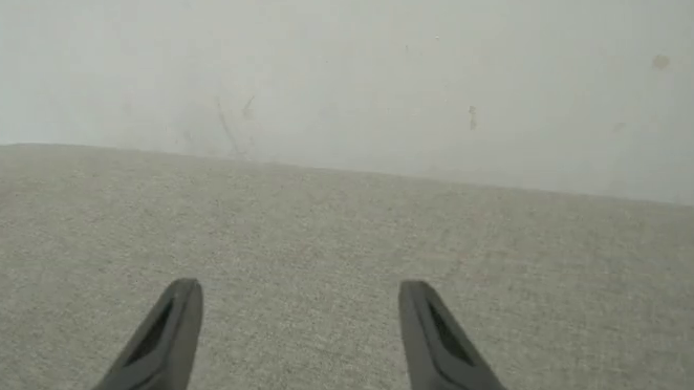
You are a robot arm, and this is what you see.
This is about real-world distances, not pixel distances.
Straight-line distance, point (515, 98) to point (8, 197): 38.9 cm.
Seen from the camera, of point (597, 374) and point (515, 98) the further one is point (515, 98).
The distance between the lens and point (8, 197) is 35.5 cm.
